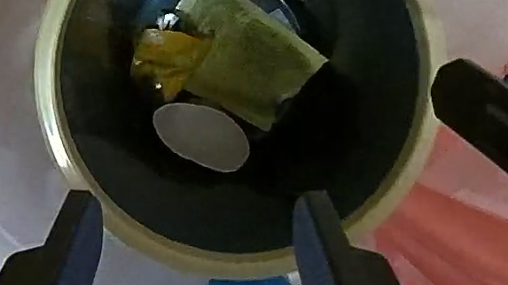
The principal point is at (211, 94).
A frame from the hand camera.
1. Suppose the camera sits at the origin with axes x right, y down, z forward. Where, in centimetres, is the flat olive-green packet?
(5.0, -1.7, 51.4)
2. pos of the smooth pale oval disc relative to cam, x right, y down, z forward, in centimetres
(-0.4, 6.9, 50.8)
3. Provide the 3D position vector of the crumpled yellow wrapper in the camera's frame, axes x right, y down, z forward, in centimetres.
(-3.9, 0.7, 50.5)
